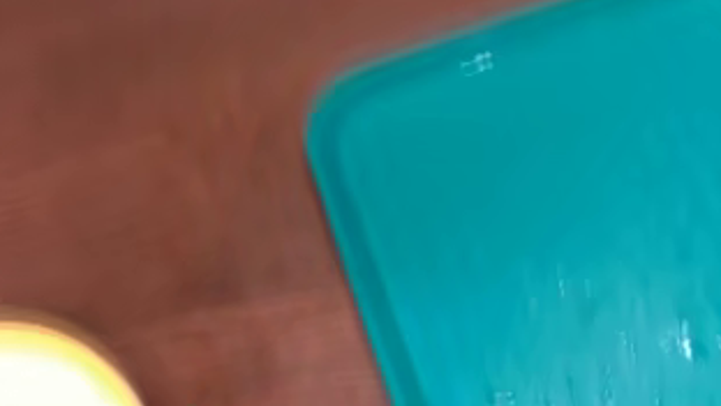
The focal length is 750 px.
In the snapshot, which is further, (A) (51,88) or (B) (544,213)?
(A) (51,88)

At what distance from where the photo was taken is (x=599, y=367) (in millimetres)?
363

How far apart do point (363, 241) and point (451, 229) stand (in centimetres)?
4.8

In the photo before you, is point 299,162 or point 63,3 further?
point 63,3

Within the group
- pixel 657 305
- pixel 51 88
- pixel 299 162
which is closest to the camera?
pixel 657 305

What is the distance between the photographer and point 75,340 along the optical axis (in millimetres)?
398

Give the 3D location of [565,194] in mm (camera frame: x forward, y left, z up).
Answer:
(404, -113, 4)

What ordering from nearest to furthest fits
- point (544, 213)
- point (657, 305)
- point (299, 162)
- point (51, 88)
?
point (657, 305)
point (544, 213)
point (299, 162)
point (51, 88)

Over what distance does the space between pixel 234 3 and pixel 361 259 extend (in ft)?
0.659

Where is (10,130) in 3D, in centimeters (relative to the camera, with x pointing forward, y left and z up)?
(48.8, 20.5, 4.2)

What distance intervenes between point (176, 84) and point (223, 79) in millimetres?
28

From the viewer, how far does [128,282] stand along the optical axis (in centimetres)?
43.3

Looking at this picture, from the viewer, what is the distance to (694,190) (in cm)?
39.1

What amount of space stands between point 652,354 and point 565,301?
0.171 ft

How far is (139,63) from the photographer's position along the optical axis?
493 millimetres

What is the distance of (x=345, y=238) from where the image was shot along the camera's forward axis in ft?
1.326

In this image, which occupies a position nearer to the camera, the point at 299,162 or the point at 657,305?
the point at 657,305

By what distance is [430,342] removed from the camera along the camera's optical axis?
0.385 metres

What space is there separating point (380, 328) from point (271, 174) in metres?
0.118

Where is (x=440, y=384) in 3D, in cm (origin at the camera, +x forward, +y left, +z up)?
(37.5, -4.1, -9.2)

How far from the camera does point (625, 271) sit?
38.0 centimetres

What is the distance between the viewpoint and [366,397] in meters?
0.382

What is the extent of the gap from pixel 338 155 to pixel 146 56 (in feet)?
0.476
